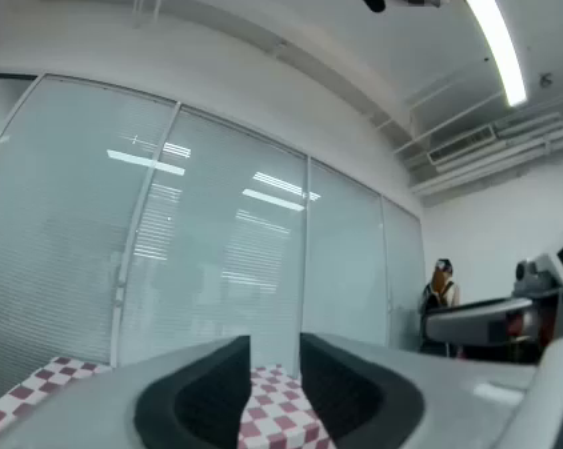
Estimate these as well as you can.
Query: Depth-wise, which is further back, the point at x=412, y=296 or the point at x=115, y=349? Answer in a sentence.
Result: It's the point at x=412, y=296.
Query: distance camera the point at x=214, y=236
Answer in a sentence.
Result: The point at x=214, y=236 sits about 1.24 m away.
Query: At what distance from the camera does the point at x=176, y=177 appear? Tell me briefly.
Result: Roughly 1.20 m.
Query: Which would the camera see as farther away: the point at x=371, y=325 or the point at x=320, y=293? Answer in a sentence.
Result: That would be the point at x=371, y=325.
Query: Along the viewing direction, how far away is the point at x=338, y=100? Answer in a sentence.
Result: The point at x=338, y=100 sits about 2.60 m away.
